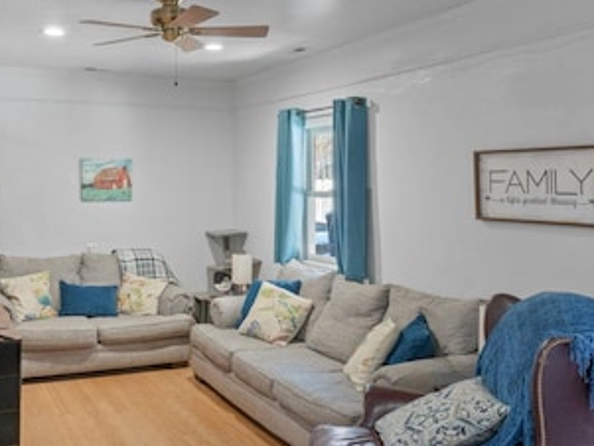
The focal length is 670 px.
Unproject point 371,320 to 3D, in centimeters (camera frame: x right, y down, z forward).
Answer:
(44, 60, 426)

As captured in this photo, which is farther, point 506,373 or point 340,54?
point 340,54

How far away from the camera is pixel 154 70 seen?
580 centimetres

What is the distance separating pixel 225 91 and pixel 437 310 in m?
3.47

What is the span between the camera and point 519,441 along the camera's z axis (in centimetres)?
232

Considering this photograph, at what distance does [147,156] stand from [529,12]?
364 centimetres

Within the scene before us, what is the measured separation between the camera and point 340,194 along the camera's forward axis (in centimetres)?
487

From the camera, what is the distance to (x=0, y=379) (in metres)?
3.38

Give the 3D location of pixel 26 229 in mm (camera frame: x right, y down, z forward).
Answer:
(-2364, 62, 5574)

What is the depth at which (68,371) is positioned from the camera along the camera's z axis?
4.85 m

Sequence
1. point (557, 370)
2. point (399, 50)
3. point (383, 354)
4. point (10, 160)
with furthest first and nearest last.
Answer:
point (10, 160) > point (399, 50) > point (383, 354) > point (557, 370)

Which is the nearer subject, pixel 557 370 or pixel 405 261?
pixel 557 370

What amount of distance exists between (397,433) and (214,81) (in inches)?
179

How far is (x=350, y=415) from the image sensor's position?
3351mm

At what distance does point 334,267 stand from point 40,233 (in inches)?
101

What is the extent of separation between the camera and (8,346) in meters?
3.40

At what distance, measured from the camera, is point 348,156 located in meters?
4.73

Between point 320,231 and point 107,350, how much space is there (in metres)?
1.95

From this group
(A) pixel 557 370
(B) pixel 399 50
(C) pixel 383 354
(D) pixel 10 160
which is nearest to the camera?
(A) pixel 557 370

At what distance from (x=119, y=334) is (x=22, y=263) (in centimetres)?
112

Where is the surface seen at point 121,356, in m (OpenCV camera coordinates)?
(-1.36, 1.03, 5.05)

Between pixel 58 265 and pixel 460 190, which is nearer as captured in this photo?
pixel 460 190

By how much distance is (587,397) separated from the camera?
225 centimetres
